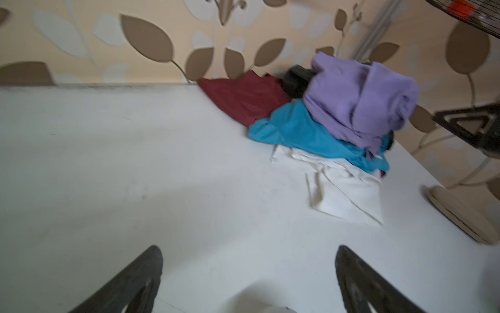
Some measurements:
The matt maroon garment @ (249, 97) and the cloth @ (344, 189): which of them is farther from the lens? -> the matt maroon garment
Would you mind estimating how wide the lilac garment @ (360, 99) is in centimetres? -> roughly 25.2 cm
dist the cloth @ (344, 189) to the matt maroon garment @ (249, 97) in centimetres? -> roughly 31.4 cm
